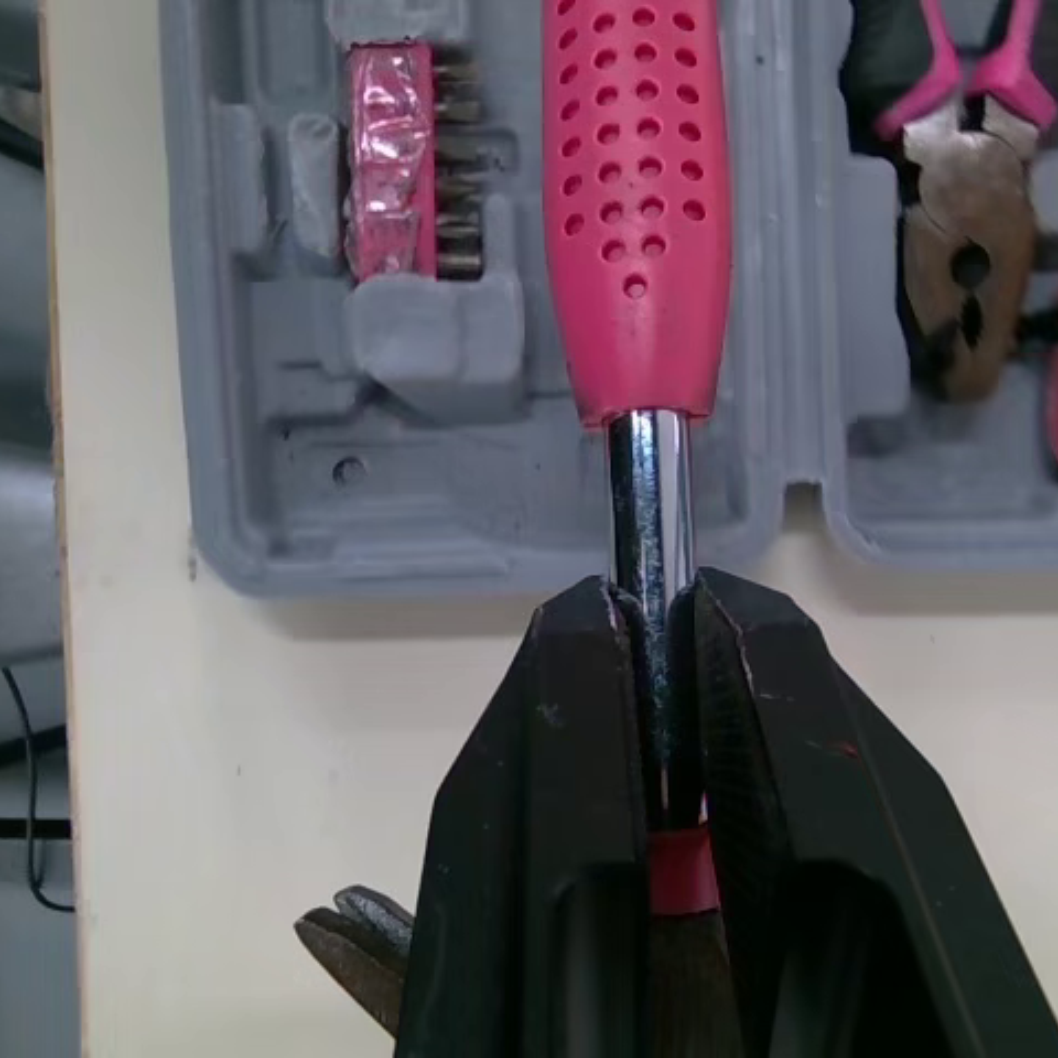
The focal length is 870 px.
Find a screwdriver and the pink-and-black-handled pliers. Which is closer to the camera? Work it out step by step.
Screwdriver: at (635, 197), depth ≈ 9.9 cm
Pink-and-black-handled pliers: at (964, 137), depth ≈ 17.2 cm
Comparison: 9.9 < 17.2
Closer to the camera: screwdriver
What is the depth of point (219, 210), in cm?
17.1
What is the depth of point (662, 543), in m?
0.10
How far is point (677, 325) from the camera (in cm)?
9.9
